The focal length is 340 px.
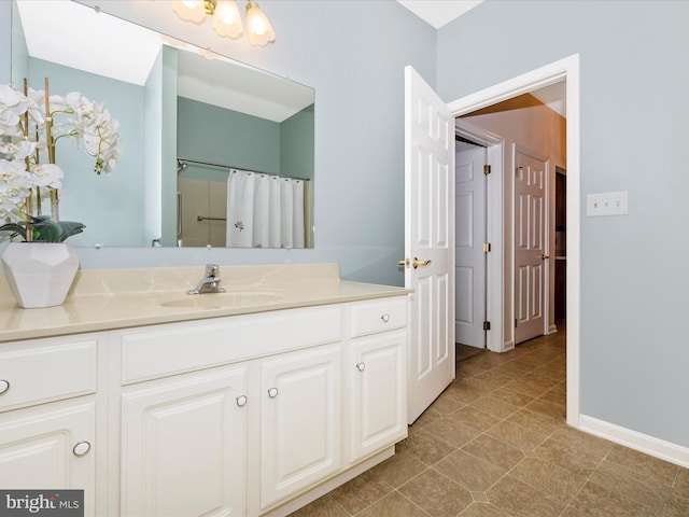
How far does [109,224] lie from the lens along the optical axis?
4.23 feet

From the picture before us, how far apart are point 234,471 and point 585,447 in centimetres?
167

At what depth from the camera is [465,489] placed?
4.46 feet

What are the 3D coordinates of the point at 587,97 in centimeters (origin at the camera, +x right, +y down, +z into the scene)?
(131, -87, 182)

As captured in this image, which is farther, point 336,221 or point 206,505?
point 336,221

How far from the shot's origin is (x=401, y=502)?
1.29m

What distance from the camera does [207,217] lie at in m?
1.51

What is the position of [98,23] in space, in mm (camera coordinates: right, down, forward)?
(-934, -893, 1281)

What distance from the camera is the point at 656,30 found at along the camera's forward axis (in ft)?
5.23

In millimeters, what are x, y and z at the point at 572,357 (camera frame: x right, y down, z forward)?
(1269, 549, 1882)

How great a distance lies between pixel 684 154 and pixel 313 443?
79.6 inches

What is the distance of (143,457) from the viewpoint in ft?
2.85

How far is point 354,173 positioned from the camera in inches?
80.0

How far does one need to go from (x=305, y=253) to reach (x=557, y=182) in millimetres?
4336

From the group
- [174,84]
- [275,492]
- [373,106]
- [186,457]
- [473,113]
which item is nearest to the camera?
[186,457]

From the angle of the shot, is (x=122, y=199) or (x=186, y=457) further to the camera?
(x=122, y=199)

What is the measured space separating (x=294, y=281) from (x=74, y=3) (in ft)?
4.48

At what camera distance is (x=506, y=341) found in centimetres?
326

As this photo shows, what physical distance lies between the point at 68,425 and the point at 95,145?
92cm

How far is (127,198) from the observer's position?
1.32 m

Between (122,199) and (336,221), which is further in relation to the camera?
(336,221)

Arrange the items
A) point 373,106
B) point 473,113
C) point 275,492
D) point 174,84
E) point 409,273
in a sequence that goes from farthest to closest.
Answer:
point 473,113 → point 373,106 → point 409,273 → point 174,84 → point 275,492

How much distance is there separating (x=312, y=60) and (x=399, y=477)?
2.09 meters
